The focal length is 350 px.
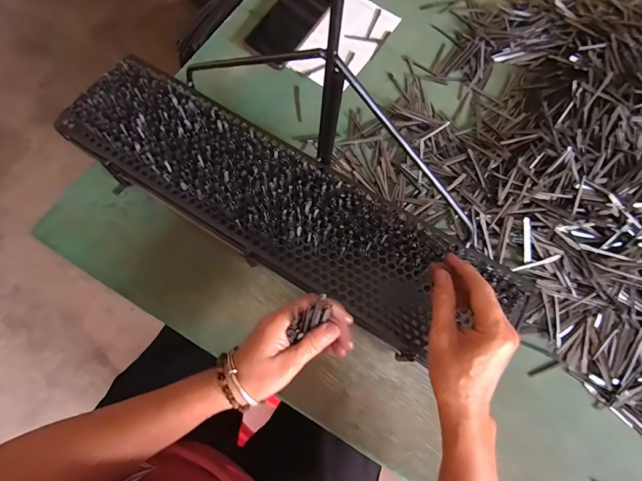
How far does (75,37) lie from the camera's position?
138.7 cm

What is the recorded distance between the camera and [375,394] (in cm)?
42.8

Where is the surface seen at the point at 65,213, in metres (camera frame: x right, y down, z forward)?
(-0.338, -0.035, 0.467)

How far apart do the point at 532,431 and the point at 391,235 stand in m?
0.293

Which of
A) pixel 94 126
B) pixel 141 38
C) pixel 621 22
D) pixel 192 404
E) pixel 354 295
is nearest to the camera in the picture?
pixel 192 404

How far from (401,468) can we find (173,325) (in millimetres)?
321

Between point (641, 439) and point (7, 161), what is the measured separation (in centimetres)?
165.4

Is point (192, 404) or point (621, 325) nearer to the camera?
point (192, 404)

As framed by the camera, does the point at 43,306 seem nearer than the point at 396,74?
No

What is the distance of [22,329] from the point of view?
1047 millimetres

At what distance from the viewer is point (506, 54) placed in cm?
58.7

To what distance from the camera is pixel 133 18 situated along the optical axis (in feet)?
4.824

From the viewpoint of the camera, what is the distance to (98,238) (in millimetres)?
472

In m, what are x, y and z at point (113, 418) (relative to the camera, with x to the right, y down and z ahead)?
(-0.181, 0.155, 0.306)

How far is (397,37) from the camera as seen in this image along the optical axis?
607mm

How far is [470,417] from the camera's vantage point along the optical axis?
0.289 meters

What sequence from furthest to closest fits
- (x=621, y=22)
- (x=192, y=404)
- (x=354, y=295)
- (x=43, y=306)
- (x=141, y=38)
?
(x=141, y=38) > (x=43, y=306) > (x=621, y=22) > (x=354, y=295) > (x=192, y=404)

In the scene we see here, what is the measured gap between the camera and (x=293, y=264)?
1.329 ft

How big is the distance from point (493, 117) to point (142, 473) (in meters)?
0.649

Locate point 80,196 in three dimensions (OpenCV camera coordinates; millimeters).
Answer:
(-323, -60, 473)

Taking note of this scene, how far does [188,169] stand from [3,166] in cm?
114.0

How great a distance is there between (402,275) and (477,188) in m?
0.202

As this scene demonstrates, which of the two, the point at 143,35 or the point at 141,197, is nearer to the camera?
the point at 141,197
